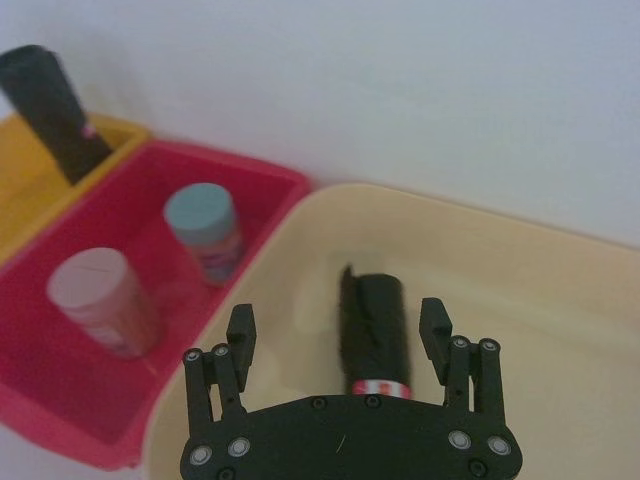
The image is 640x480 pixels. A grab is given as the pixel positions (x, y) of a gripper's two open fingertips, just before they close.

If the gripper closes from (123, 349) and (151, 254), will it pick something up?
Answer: Yes

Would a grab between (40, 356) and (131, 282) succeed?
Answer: No

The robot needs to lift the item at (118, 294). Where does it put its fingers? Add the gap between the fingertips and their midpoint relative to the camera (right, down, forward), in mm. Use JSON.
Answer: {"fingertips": [[64, 336], [151, 267]], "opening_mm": 72, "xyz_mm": [-152, 44, 280]}

